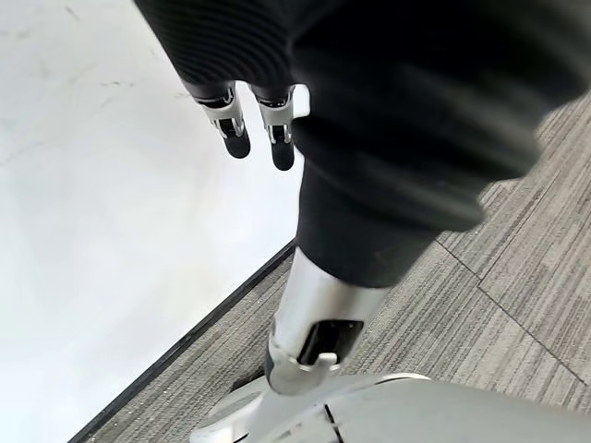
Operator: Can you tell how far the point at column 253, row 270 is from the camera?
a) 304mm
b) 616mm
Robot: b
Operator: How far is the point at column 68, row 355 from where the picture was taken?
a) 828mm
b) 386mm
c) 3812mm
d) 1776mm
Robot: b
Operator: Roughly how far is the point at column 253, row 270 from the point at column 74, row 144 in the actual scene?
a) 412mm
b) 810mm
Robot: a
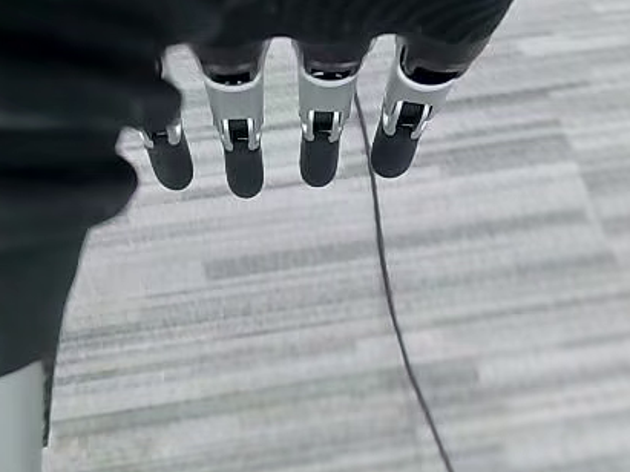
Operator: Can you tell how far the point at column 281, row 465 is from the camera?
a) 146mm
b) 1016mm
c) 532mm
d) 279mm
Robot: c
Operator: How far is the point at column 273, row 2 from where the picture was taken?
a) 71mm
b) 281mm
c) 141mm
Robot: a
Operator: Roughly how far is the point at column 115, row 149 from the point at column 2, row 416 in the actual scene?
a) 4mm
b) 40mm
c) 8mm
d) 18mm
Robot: b
